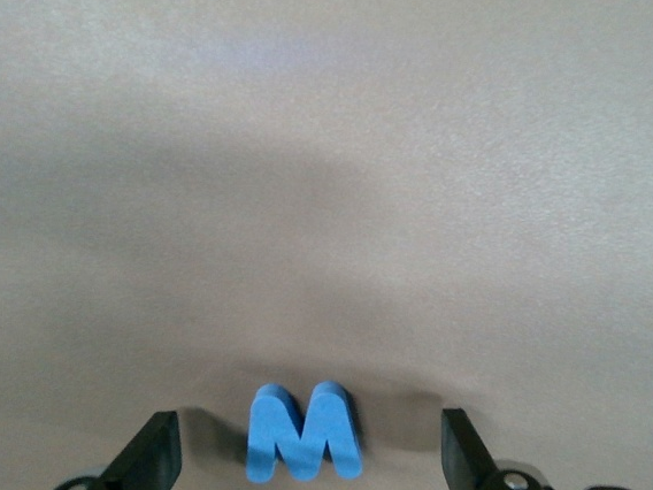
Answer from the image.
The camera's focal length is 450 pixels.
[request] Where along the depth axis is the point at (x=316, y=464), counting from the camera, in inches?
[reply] About 5.8 in
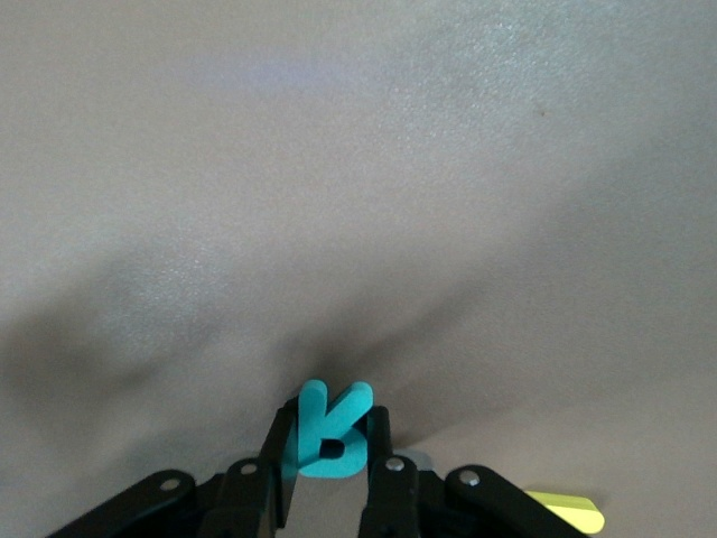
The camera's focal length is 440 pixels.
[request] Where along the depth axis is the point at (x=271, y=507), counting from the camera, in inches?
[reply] About 4.3 in
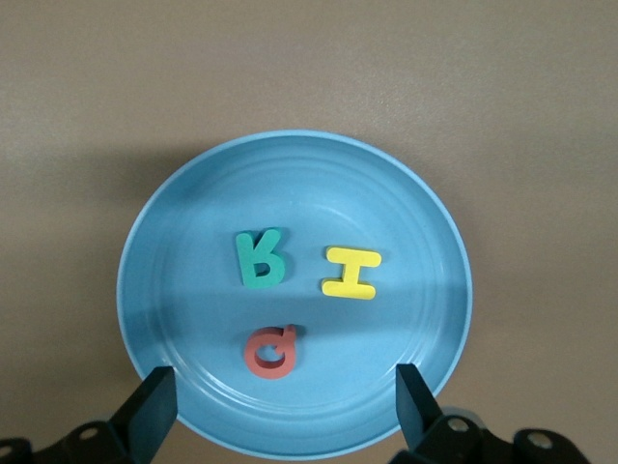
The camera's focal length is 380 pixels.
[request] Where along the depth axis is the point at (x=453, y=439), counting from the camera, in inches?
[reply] About 3.8 in
